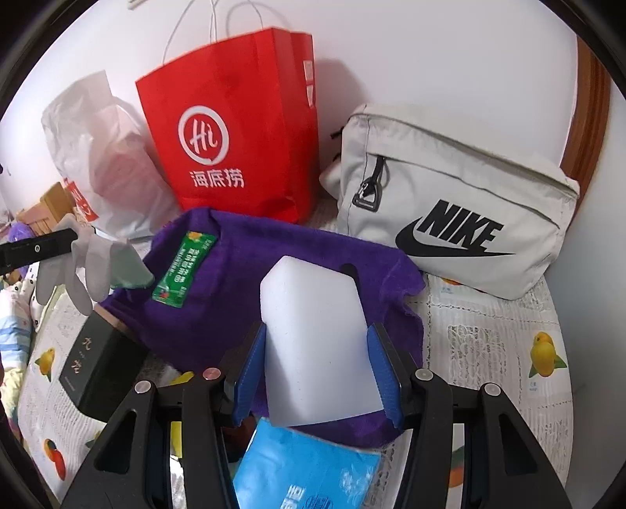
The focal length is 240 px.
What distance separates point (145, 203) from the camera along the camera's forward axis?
1.058 ft

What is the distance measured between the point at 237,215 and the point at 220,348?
181 mm

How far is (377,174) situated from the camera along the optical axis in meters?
0.249

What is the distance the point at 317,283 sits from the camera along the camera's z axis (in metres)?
0.121

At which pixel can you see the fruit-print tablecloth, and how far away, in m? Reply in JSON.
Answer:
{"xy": [489, 352], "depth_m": 0.203}

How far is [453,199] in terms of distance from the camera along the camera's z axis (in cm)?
21.3

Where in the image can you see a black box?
(101, 364)

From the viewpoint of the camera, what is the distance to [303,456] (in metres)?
0.118

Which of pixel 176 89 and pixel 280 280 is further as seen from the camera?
pixel 176 89

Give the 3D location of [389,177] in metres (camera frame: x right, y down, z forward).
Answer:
(0.078, -0.096, 0.241)

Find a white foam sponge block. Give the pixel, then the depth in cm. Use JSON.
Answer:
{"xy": [313, 337], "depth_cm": 10.2}

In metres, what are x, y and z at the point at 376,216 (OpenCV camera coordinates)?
(0.066, -0.055, 0.260)

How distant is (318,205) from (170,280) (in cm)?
25.7

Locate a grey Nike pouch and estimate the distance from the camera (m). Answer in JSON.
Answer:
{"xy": [450, 204], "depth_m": 0.216}

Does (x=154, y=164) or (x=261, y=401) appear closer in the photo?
(x=261, y=401)

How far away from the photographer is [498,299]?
25.0 centimetres

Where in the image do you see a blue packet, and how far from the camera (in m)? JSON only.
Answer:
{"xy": [304, 466], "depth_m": 0.112}

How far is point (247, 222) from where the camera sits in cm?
31.6

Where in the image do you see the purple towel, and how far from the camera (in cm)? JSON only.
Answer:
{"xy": [218, 313], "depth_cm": 25.4}

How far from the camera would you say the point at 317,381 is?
0.301 feet

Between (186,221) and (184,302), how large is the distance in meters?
0.141

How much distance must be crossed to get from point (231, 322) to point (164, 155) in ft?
0.887

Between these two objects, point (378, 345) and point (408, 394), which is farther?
point (378, 345)
